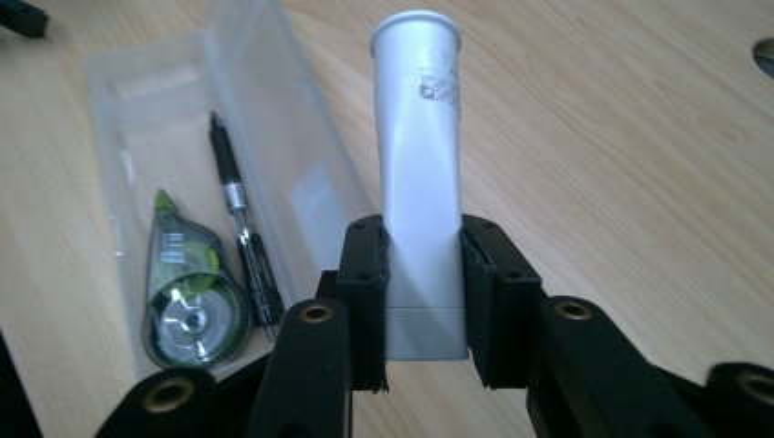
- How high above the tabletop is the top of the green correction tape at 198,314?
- Around 1.7 cm
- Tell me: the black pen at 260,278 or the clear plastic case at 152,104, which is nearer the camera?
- The black pen
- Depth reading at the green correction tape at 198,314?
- Around 18.9 cm
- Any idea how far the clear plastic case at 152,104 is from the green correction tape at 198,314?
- Around 14.9 cm
